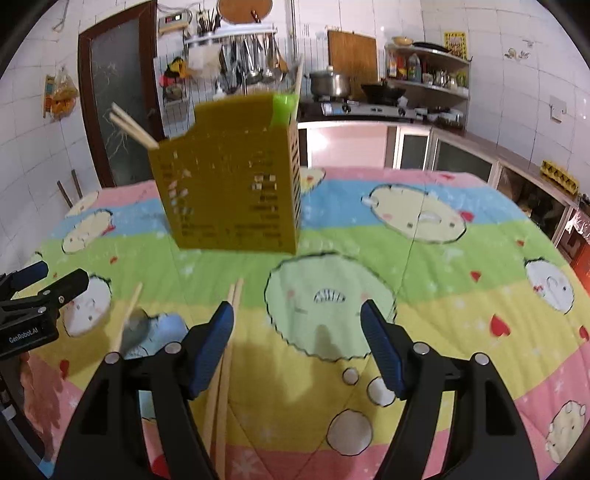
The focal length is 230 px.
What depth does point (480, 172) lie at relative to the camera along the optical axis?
0.96 m

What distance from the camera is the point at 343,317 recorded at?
173 millimetres

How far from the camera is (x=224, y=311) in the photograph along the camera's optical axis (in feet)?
0.34

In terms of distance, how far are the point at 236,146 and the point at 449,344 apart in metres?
0.24

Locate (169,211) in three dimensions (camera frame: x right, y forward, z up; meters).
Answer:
(-0.145, 0.232, 0.035)

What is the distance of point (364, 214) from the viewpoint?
28.6cm

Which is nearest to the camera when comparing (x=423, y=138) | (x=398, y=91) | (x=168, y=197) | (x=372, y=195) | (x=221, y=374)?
(x=221, y=374)

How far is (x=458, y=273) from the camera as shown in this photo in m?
0.19

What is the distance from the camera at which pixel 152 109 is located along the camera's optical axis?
1.10 meters

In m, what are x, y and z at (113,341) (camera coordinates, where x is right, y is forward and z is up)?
(-0.175, 0.150, -0.095)

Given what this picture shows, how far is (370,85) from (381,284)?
1494 mm

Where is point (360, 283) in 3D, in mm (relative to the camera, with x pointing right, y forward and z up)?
(59, 200, -37)

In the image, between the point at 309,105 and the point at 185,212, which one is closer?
the point at 185,212

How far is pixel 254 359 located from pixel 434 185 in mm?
393

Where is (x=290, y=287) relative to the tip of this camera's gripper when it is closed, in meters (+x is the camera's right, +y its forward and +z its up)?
(-0.006, 0.072, -0.003)

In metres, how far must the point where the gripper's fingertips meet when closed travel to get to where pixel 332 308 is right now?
0.06

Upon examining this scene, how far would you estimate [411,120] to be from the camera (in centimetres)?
122.4

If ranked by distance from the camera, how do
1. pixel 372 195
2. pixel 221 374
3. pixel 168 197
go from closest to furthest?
pixel 221 374 < pixel 168 197 < pixel 372 195

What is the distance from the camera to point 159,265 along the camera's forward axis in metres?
0.23

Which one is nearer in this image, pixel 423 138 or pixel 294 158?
pixel 294 158

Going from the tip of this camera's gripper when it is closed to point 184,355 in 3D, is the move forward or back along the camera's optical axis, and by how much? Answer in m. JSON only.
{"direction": "back", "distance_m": 0.060}

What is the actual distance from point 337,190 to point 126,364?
334mm

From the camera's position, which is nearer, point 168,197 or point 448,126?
point 168,197

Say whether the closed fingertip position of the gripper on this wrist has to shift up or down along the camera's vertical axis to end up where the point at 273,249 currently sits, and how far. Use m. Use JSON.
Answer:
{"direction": "up", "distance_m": 0.029}

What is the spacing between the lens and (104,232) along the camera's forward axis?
297 millimetres

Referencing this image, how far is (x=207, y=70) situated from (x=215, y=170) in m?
1.34

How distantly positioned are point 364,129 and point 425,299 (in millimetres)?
1233
